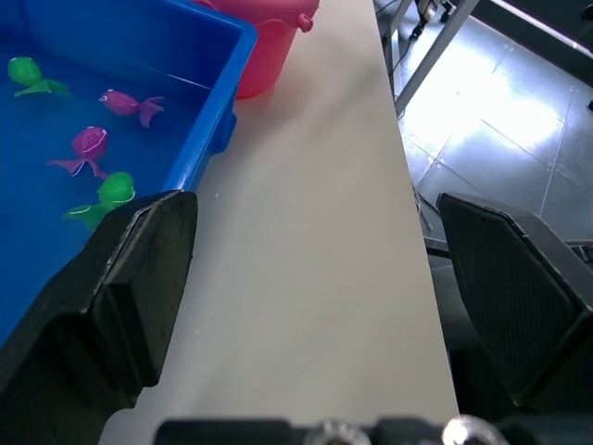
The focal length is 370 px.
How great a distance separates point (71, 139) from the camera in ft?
0.75

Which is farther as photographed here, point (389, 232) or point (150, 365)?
point (389, 232)

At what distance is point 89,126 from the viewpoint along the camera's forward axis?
0.782 feet

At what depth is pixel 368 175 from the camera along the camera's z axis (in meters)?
0.32

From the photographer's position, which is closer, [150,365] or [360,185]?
[150,365]

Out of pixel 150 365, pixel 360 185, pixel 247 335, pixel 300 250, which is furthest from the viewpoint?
pixel 360 185

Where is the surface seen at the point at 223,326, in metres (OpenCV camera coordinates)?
(-0.042, 0.061, 0.212)

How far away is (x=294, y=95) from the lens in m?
0.35

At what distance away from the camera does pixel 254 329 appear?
215mm

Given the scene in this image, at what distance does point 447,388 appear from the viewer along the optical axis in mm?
225

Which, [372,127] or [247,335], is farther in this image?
[372,127]

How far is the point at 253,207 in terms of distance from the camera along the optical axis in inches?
10.42

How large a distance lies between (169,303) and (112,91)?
21.8cm

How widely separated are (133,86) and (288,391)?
0.23 meters

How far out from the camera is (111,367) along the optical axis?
0.06m

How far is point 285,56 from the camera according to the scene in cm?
31.2

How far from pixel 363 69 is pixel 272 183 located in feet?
0.71

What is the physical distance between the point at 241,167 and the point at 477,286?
0.740 ft

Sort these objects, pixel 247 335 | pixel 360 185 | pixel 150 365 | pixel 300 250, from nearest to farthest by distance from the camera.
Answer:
pixel 150 365, pixel 247 335, pixel 300 250, pixel 360 185

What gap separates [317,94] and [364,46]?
0.14 metres

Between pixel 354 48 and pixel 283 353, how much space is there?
1.217 feet

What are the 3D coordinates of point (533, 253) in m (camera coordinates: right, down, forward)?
(0.042, 0.006, 0.063)

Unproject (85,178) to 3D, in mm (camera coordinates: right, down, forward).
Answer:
(-127, -26, 217)
